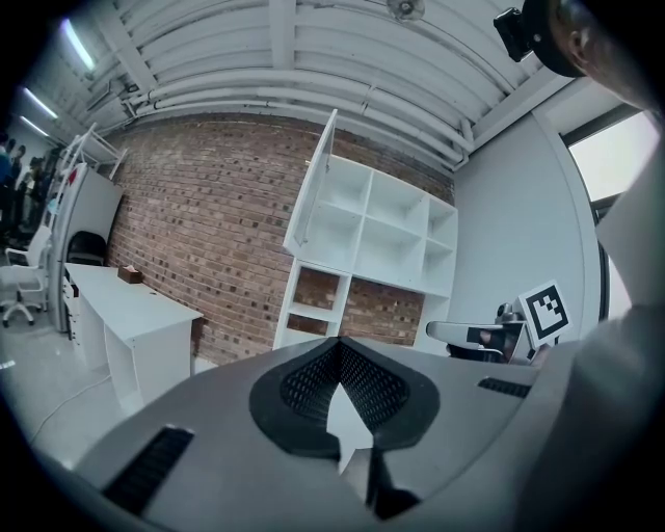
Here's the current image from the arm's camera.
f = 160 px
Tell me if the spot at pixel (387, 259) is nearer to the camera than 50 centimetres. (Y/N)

N.

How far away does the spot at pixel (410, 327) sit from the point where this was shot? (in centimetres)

~115.7 centimetres.

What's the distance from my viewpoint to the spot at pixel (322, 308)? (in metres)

~1.046 metres.

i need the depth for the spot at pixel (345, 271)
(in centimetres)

~78.6 centimetres.

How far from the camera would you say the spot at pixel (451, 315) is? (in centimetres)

~117.4 centimetres.

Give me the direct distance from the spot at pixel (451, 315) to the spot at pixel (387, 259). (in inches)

~33.0 inches.

